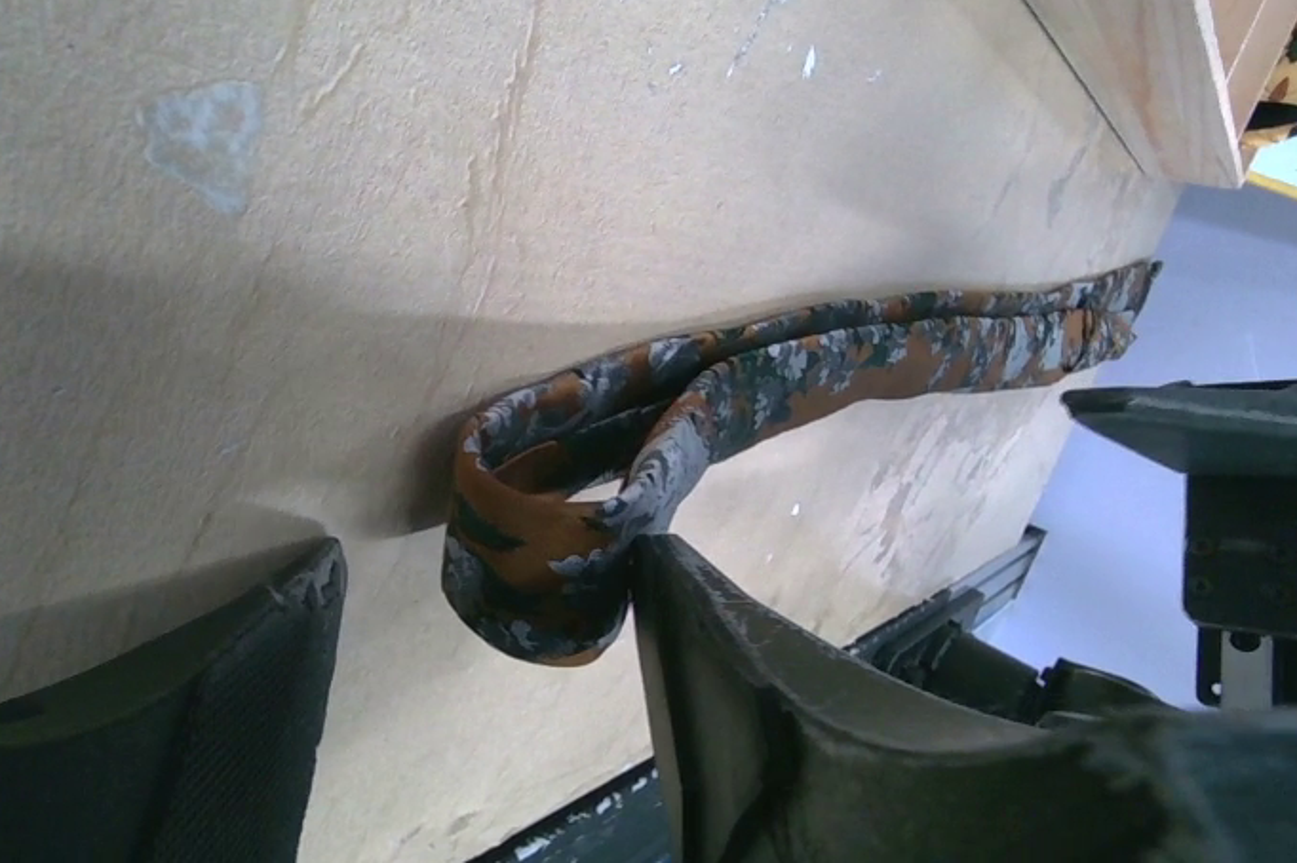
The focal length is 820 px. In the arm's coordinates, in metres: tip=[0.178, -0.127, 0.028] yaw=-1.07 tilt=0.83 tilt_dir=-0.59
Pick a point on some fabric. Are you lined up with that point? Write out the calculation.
Fabric: pixel (683, 398)
Where the gripper would land if it went straight down: (503, 552)
Offset right in the picture ~ 0.055 m
Offset up in the picture ~ 0.012 m
Picture right, in the arm's axes = (cos(yaw), sin(yaw)) = (cos(-1.07), sin(-1.07)) = (0.480, -0.877)
Picture up, in the arm's axes = (-sin(yaw), cos(yaw)) = (0.877, 0.480)
Move = offset right * picture right + offset up * picture up = 0.055 * (0.480, -0.877) + 0.012 * (0.877, 0.480) = (0.037, -0.042) m
Goal = tip + move = (0.178, -0.127) + (0.037, -0.042) = (0.215, -0.169) m
Length of the move = sqrt(0.037**2 + (-0.042)**2) = 0.056 m
Lined up (within 0.02 m)? 0.056 >= 0.02, so no
